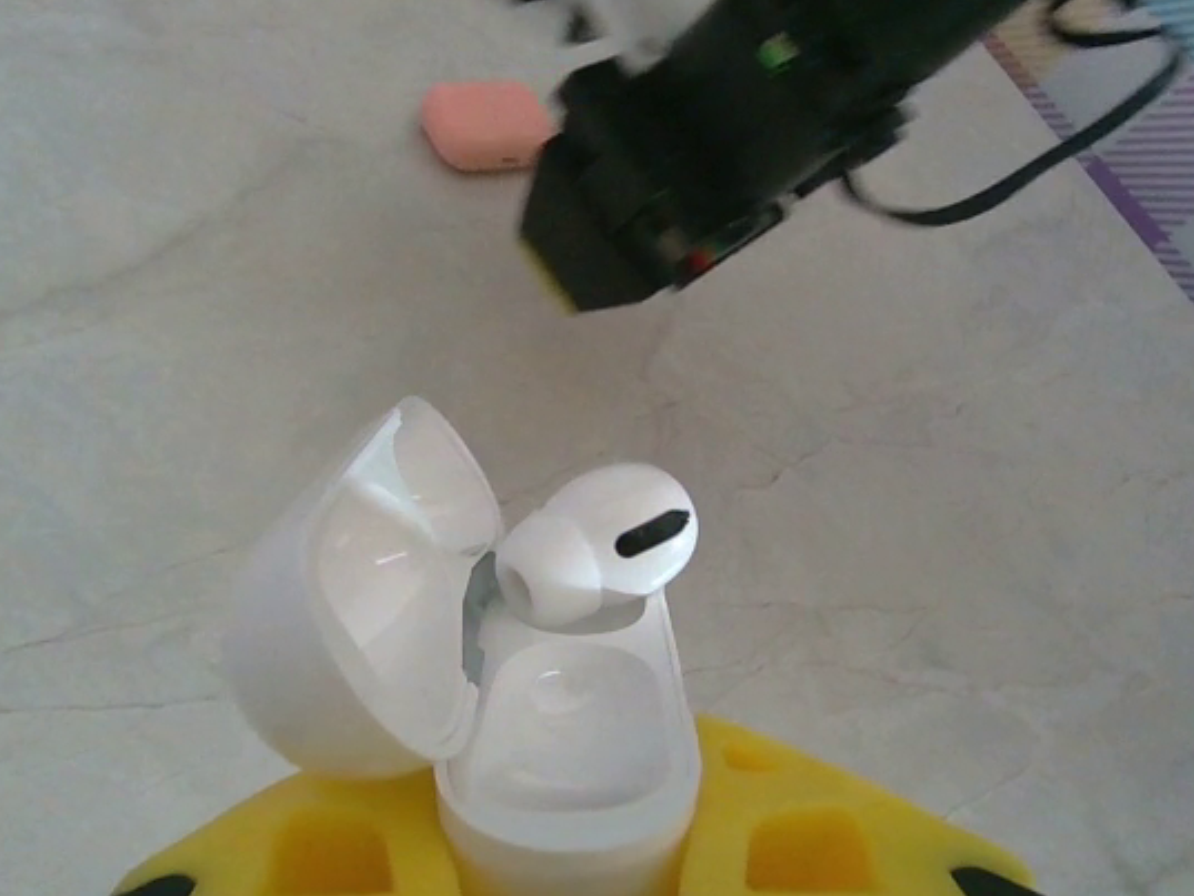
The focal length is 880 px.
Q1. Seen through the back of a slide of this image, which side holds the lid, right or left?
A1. right

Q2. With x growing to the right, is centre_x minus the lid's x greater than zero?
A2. yes

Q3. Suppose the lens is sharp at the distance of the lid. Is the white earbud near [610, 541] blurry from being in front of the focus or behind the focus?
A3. behind the focus

